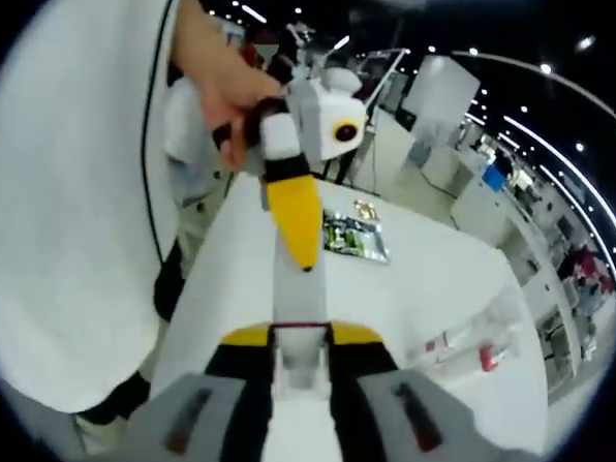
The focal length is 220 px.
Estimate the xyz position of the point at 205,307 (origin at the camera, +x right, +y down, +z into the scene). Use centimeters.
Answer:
(-13.7, 10.4, 25.4)

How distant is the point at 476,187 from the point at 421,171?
1447 millimetres

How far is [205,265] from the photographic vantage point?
297 mm

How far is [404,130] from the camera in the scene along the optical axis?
180.6 cm

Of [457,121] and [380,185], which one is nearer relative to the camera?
[380,185]

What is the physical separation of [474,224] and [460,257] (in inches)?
90.27

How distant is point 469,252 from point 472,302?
0.239 meters

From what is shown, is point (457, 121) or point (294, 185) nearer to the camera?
point (294, 185)

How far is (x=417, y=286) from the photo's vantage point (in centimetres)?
40.4

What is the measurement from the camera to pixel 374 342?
0.088 meters

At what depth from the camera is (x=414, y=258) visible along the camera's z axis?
46.7 centimetres

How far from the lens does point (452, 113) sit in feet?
10.688

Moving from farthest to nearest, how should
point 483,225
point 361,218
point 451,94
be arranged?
point 451,94 → point 483,225 → point 361,218

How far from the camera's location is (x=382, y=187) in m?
2.168

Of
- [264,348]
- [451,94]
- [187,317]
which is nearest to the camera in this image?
[264,348]

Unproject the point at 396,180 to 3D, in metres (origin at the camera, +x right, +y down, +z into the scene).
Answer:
(1.216, -0.689, 2.740)

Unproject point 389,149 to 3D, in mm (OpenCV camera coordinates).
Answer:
(782, -778, 1867)

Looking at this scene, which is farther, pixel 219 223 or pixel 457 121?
pixel 457 121

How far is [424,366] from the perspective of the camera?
0.252 m

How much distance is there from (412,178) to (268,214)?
328.1 cm

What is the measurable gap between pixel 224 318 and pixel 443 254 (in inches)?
22.19

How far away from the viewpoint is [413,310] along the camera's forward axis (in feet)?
1.169

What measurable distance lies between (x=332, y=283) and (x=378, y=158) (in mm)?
1888
